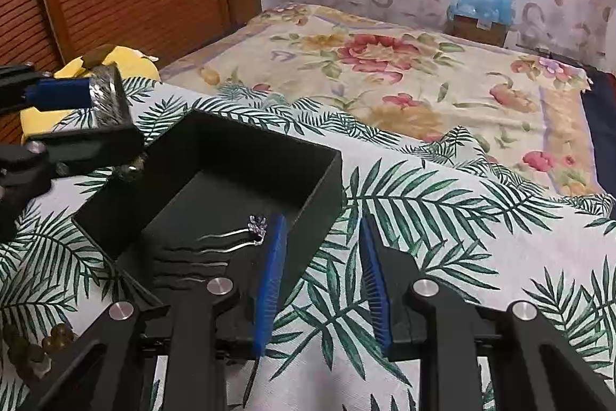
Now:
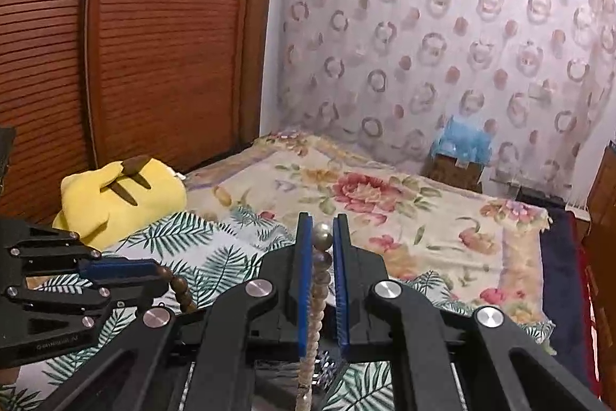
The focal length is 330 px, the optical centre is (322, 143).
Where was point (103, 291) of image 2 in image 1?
moved
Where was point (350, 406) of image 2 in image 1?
[314, 331]
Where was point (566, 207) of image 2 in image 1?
[604, 71]
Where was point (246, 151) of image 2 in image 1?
[238, 31]
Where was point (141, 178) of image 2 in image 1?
[105, 69]
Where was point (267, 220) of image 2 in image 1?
[261, 92]
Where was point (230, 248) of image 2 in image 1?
[169, 99]
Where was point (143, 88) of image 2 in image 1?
out of view
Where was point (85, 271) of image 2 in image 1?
moved
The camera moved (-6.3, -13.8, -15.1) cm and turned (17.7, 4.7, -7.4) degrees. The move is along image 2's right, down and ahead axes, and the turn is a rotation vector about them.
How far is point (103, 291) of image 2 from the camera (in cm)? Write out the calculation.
Same point in image 1: it moved, so can't triangulate
Depth: about 15.3 cm
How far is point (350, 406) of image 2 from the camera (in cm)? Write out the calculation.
Same point in image 1: (314, 331)
Lens distortion: too large to triangulate
Depth: about 27.5 cm
